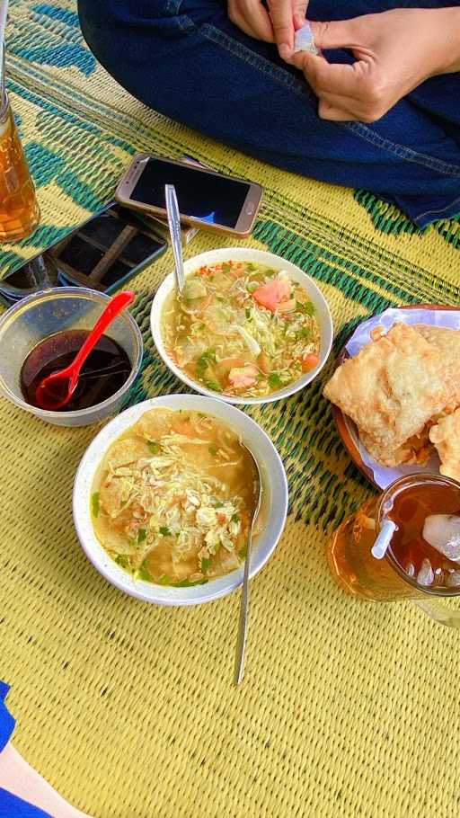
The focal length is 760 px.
the white ceramic bowl located at (268,502) span across	15 cm
the fried pastry located at (393,389) aperture needed	9 cm
straight-line distance the white ceramic bowl located at (268,502) to the metal spoon located at (245,586)	7 cm
viewer distance to the red plastic spoon located at (70,374)	59 cm
distance from the red plastic spoon located at (70,374) to the fried pastry located at (393,389)	25 cm
camera range to the white ceramic bowl located at (268,502)	56 cm
farther one between the second smartphone located at (192,193) and the fried pastry located at (393,389)	The second smartphone
